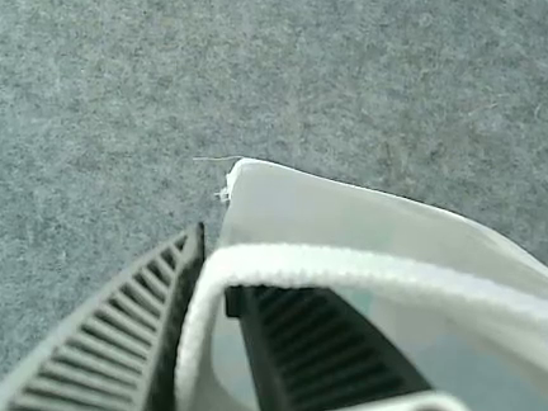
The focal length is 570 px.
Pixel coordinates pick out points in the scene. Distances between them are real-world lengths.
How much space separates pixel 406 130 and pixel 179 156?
11.9 cm

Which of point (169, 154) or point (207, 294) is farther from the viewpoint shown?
point (169, 154)

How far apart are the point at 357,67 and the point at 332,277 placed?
8.97 inches

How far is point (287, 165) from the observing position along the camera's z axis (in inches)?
11.39

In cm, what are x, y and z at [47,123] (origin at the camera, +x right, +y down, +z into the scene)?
(-11.7, -4.2, 29.5)

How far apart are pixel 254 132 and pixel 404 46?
10.0 cm

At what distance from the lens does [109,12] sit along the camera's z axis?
1.065ft

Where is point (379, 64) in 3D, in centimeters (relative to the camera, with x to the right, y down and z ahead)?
(5.9, -7.8, 31.3)

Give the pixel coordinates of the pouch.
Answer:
(401, 250)

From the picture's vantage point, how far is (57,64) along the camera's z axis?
30.8 cm

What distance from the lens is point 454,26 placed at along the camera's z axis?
32.2 cm

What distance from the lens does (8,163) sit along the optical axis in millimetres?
287

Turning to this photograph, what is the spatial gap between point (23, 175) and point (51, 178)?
1.4cm

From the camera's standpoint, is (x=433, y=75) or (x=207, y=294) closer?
(x=207, y=294)

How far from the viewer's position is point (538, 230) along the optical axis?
281 millimetres

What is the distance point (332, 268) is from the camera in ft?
0.34

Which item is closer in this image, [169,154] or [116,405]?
[116,405]

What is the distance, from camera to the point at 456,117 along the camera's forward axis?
30.2cm
